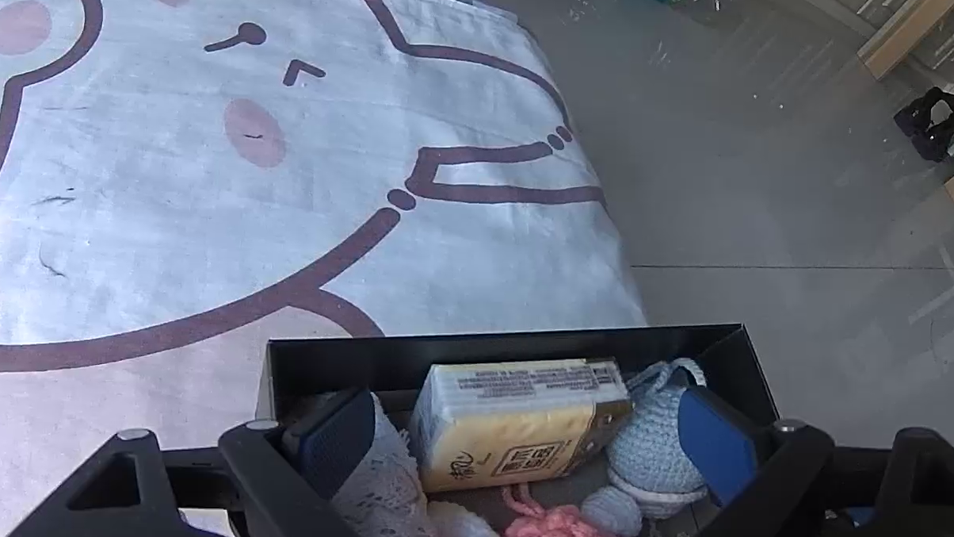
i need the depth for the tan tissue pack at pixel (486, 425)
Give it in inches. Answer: 7.4 in from the camera.
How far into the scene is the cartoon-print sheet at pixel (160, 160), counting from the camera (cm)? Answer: About 23.8 cm.
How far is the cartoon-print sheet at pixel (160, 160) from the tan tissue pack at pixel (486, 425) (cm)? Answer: roughly 19.4 cm
